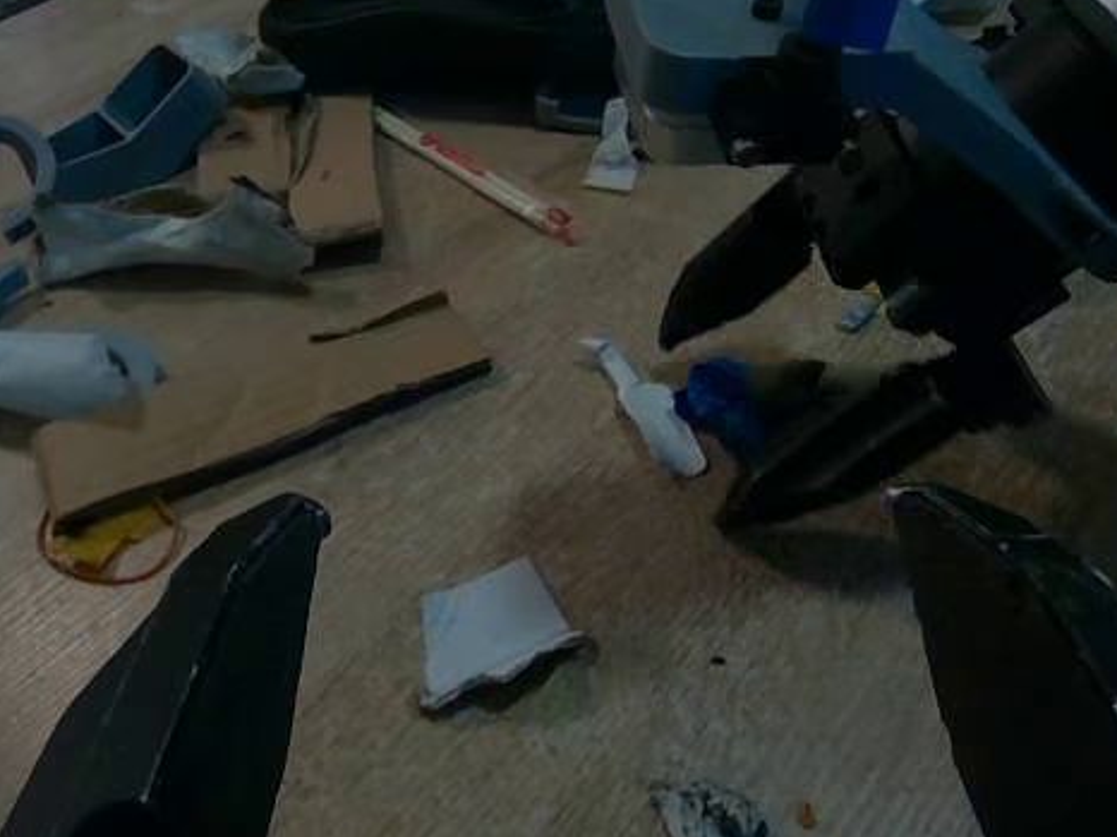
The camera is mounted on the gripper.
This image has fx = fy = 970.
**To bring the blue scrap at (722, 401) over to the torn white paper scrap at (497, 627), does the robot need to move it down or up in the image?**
down

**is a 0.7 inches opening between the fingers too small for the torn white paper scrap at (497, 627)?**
Yes.

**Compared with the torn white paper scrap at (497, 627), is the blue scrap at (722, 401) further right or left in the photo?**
right

